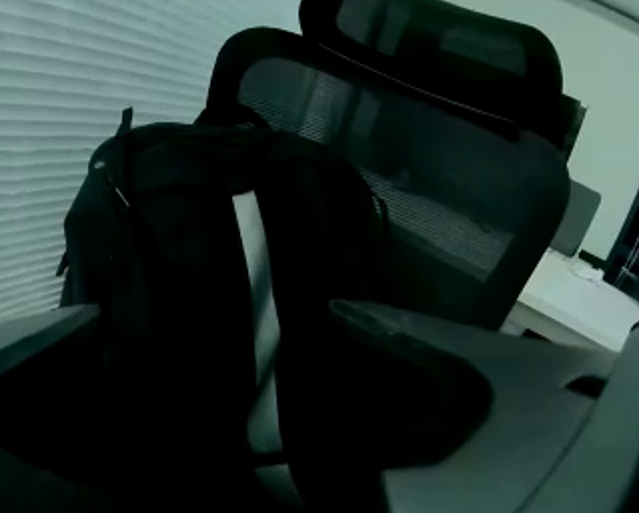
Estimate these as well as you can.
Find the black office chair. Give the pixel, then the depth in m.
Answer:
(437, 115), 0.384 m
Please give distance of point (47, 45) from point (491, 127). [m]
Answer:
0.604
